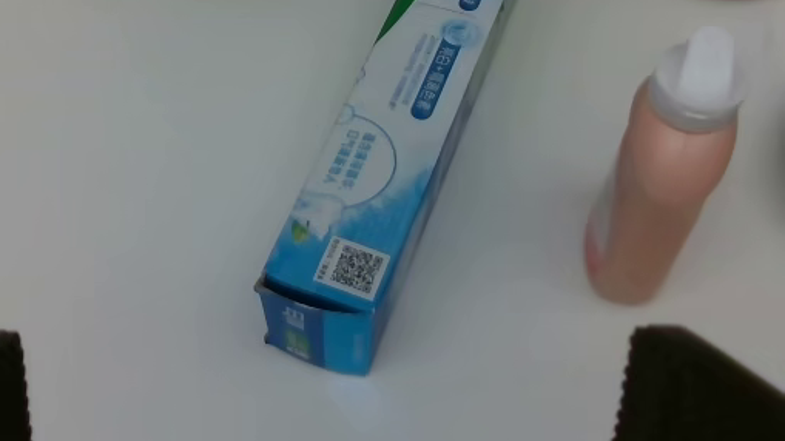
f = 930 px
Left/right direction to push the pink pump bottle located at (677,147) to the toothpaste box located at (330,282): left.
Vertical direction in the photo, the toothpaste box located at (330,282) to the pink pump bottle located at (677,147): up.
